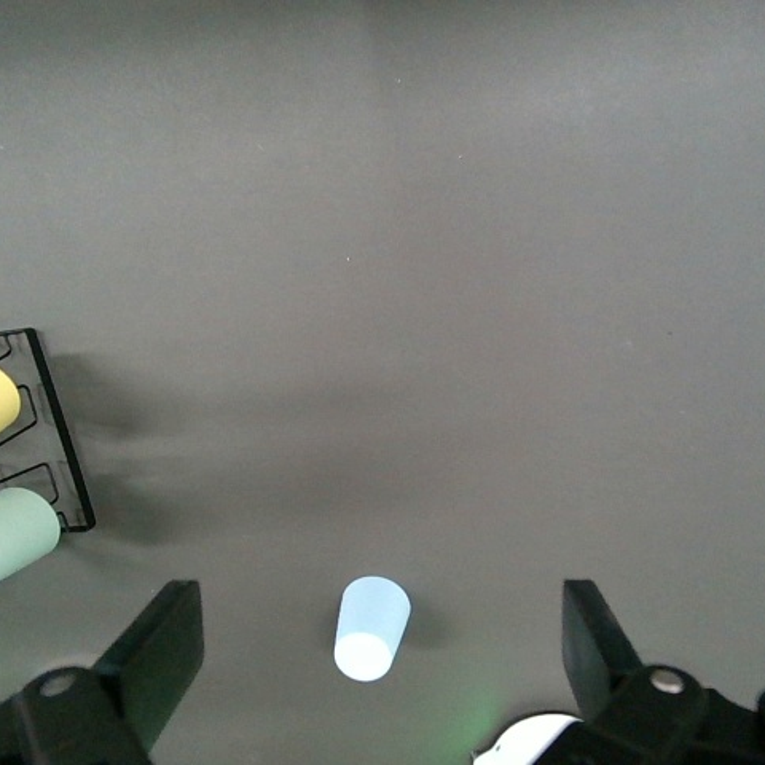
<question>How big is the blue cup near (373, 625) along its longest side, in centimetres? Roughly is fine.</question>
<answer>It measures roughly 11 centimetres.</answer>
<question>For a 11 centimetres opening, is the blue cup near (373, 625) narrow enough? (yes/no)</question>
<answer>Yes</answer>
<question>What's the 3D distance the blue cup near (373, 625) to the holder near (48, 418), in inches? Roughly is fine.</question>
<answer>Approximately 16 inches.</answer>
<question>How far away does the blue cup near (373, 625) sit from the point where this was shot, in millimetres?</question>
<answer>603 millimetres or so.</answer>
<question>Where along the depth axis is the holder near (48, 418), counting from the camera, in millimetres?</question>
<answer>I'd say 647 millimetres.</answer>
